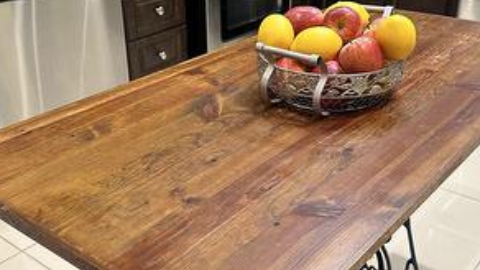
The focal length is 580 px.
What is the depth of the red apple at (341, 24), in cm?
108.4
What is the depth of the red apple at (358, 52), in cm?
100.4
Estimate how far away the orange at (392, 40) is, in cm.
103.6
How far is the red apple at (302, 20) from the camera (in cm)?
111.2
